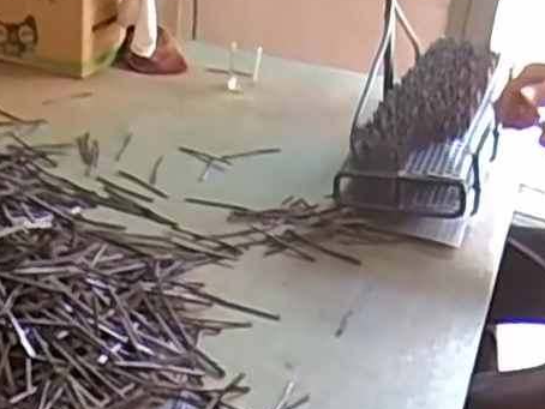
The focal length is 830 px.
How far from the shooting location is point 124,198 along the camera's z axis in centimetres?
102.9

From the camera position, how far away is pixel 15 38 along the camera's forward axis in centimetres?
146.8

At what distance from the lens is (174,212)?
1010 mm

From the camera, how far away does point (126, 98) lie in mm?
1342

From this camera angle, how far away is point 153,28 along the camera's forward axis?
1469mm

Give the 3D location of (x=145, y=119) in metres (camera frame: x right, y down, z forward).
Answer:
(-0.194, -0.131, 1.258)

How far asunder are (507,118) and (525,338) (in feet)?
1.350

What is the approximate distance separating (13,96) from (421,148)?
68.4cm

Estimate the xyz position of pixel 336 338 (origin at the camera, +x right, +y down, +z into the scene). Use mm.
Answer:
(60, 127, 802)

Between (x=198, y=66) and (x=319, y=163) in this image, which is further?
(x=198, y=66)

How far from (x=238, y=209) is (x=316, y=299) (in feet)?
0.665

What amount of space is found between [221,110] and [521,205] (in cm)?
121.2

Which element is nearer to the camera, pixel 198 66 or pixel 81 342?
pixel 81 342

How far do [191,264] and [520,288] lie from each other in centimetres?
58.0

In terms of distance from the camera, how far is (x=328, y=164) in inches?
46.79

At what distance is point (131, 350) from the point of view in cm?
68.9

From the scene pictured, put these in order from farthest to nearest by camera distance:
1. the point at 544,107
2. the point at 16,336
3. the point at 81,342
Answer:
1. the point at 544,107
2. the point at 81,342
3. the point at 16,336

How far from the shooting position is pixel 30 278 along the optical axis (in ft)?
2.116

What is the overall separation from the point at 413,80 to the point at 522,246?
0.288 meters

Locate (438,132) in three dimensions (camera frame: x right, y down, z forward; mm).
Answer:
(204, -89, 1037)

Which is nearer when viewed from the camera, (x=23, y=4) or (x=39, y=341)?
(x=39, y=341)

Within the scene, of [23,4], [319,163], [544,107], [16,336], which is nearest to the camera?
[16,336]

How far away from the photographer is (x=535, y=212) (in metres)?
2.384
